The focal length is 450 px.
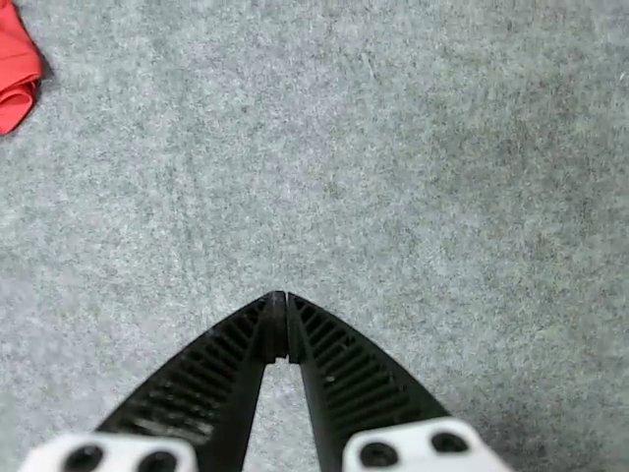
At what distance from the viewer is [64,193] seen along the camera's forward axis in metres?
0.281

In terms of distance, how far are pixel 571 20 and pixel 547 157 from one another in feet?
0.249

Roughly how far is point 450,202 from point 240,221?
0.122 meters

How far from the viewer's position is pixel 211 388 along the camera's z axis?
0.091 meters

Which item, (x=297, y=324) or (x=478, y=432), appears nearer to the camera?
(x=297, y=324)

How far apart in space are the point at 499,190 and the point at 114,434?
0.751 ft

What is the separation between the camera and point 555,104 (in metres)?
0.244

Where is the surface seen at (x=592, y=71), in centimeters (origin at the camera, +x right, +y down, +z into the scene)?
(15.6, -8.7, 24.1)

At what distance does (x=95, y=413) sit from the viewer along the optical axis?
27.8 cm

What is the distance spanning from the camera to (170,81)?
0.892ft

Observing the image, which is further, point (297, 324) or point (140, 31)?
point (140, 31)

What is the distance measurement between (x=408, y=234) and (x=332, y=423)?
18.2 centimetres

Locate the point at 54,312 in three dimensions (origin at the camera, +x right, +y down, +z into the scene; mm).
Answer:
(-156, 50, 282)

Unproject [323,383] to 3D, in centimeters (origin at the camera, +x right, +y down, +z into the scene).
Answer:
(0.4, 3.2, 9.5)

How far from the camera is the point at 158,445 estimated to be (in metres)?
0.073

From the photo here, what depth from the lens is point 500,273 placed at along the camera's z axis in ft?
0.813

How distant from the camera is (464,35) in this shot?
251 millimetres

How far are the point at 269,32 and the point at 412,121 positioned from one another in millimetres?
99

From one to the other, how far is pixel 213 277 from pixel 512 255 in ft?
0.562

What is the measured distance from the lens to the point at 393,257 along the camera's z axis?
25.5 centimetres
